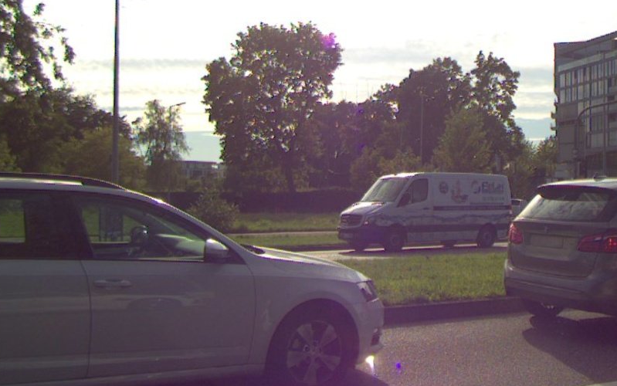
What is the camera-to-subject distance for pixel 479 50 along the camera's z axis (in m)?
76.6

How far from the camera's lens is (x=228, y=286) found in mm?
5047

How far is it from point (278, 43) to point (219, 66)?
674 centimetres

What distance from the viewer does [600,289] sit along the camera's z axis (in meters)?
6.98

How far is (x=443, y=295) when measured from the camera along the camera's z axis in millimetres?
8715

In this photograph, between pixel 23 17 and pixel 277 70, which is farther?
pixel 277 70

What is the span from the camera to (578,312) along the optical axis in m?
8.32

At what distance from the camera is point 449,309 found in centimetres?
856

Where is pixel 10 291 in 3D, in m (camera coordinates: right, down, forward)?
(-1.67, 0.53, 4.44)

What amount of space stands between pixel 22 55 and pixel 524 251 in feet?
55.6

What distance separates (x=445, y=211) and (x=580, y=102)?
41.8ft

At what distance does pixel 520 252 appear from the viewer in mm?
7767

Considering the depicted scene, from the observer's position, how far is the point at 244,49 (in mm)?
79510

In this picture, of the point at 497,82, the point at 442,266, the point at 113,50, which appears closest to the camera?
the point at 442,266

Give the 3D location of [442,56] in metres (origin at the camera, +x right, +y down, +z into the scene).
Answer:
(14.08, -13.70, 78.62)

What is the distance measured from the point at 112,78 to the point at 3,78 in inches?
128

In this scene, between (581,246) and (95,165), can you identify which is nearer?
(581,246)

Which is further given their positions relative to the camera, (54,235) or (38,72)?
(38,72)

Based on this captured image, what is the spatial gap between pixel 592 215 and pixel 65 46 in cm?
1961

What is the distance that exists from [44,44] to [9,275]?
1867 cm

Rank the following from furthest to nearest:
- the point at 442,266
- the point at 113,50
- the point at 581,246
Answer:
the point at 113,50 → the point at 442,266 → the point at 581,246

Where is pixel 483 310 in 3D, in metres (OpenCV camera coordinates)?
(1.97, 1.28, 8.46)

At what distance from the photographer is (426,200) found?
73.5ft
